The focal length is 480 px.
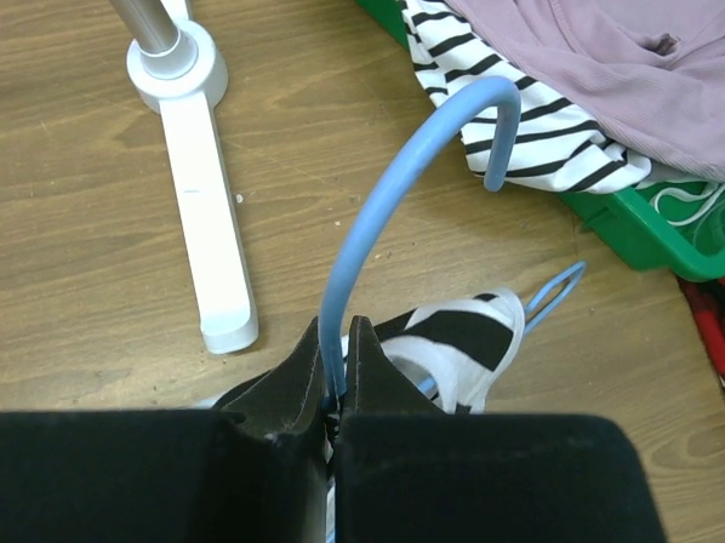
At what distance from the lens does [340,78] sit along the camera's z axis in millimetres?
326

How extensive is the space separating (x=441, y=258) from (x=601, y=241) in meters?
0.11

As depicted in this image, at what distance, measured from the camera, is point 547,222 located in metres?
0.31

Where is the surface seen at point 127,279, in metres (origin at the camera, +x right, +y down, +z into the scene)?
(-0.145, 0.005, 0.292)

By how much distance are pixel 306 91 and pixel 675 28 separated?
24.3 centimetres

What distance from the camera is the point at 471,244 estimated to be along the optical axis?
0.31 metres

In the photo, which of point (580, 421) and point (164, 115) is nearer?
point (580, 421)

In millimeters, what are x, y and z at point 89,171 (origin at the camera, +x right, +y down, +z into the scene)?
(-177, -65, 305)

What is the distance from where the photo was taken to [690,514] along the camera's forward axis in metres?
0.28

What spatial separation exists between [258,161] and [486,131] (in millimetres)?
148

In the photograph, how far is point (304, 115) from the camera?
319 mm

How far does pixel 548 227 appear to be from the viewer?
31.1 cm

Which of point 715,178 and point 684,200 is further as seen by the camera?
point 684,200

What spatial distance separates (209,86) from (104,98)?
7.7 centimetres

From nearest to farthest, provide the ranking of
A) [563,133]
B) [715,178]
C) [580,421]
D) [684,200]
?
[580,421] < [563,133] < [715,178] < [684,200]

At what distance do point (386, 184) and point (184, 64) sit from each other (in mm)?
253

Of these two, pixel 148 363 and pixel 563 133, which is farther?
pixel 148 363

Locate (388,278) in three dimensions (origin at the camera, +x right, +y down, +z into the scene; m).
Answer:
(0.016, 0.004, 0.299)

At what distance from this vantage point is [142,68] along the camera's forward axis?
0.29 m

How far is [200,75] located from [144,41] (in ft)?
0.12

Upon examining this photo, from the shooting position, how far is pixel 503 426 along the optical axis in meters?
0.03

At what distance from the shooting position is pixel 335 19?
33.5 centimetres

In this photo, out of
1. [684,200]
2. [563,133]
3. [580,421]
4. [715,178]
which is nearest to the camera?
[580,421]
